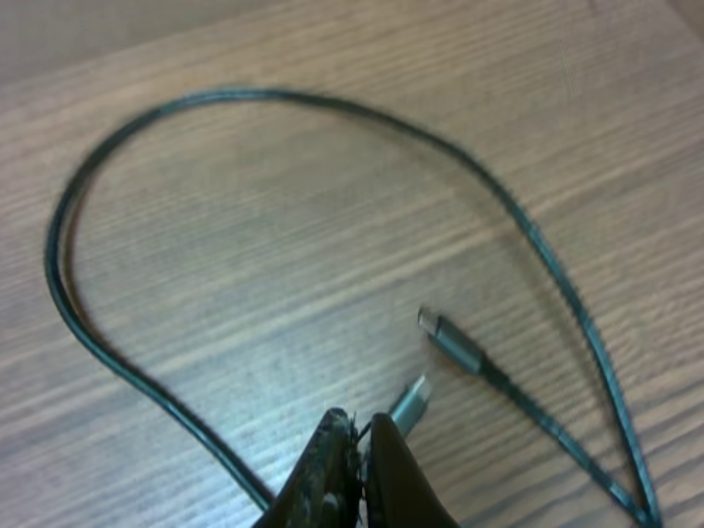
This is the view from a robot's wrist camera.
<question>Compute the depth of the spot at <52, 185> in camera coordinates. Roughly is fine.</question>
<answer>0.22 m</answer>
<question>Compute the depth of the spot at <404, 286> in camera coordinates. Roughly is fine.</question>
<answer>0.20 m</answer>
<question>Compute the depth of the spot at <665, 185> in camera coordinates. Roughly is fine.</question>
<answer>0.21 m</answer>
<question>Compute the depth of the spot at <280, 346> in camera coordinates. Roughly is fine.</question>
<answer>0.19 m</answer>
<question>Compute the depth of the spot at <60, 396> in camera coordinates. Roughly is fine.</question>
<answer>0.18 m</answer>
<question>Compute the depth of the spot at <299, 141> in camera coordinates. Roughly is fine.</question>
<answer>0.22 m</answer>
